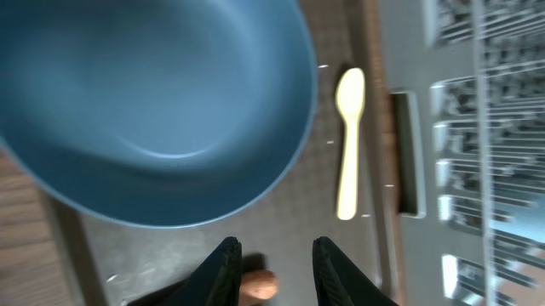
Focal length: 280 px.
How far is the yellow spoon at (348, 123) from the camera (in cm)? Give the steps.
Actual size ≈ 16.0 cm
Edges: (344, 219), (351, 69)
Size in the image = √((351 − 344)² + (219 − 69)²) = 150 px
Depth = focal length × actual size / size in the image = 280 × 16.0 / 150 = 29.9 cm
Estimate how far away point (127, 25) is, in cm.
19.7
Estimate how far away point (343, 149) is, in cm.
29.8
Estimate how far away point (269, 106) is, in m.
0.239
